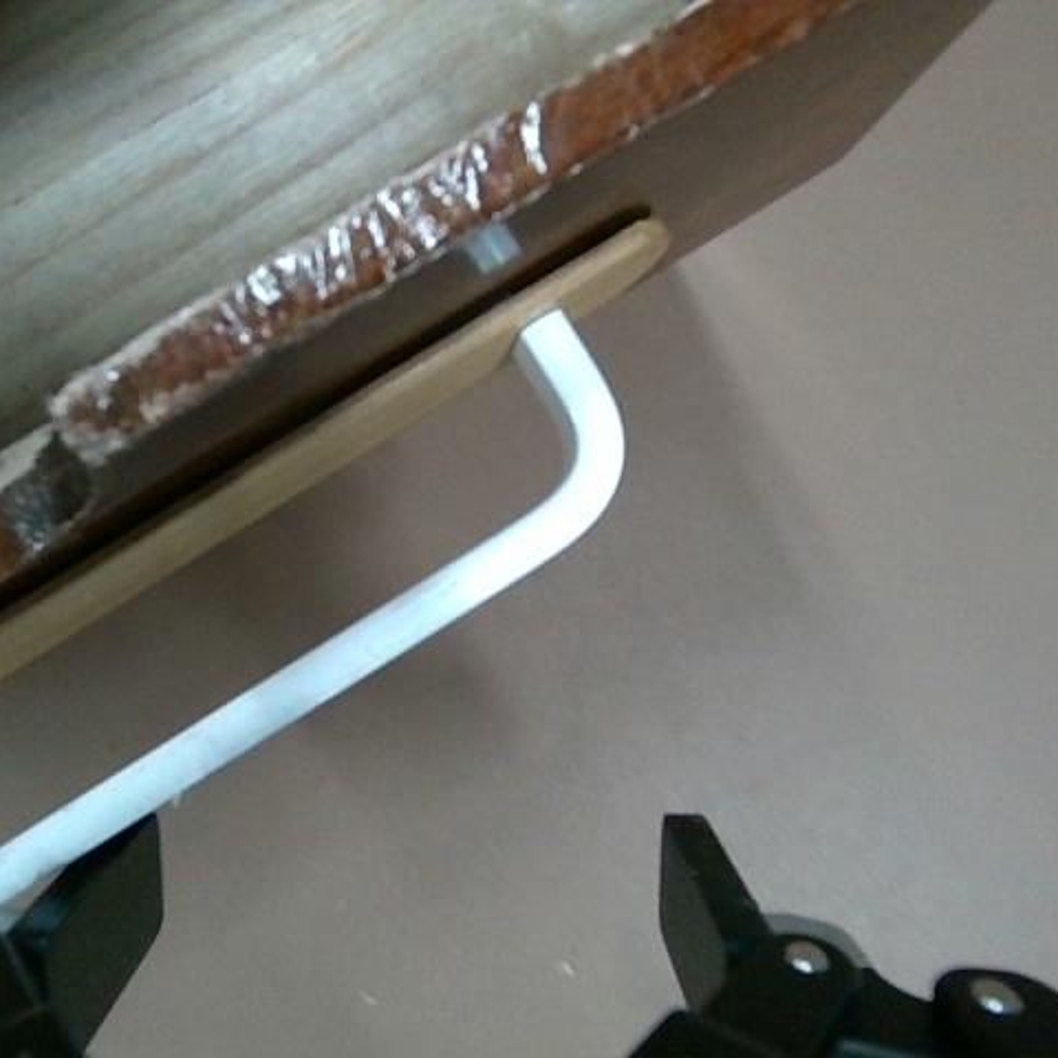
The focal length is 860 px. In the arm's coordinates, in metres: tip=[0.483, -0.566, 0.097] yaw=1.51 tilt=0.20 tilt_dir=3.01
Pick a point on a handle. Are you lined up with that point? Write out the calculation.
Handle: pixel (413, 618)
Going straight down, the gripper lands at: (427, 771)
Offset right in the picture ≈ 0.003 m
Offset up in the picture ≈ 0.046 m
Picture right, in the arm's axes = (cos(yaw), sin(yaw)) = (cos(1.51), sin(1.51)) = (0.061, 0.998)
Picture up, in the arm's axes = (-sin(yaw), cos(yaw)) = (-0.998, 0.061)
Move = offset right × picture right + offset up × picture up = 0.003 × (0.061, 0.998) + 0.046 × (-0.998, 0.061) = (-0.046, 0.006) m
Goal = tip + move = (0.483, -0.566) + (-0.046, 0.006) = (0.437, -0.560) m
Distance to move = √((-0.046)² + 0.006²) = 0.046 m
Lined up (within 0.02 m)? 0.046 ≥ 0.02, so no
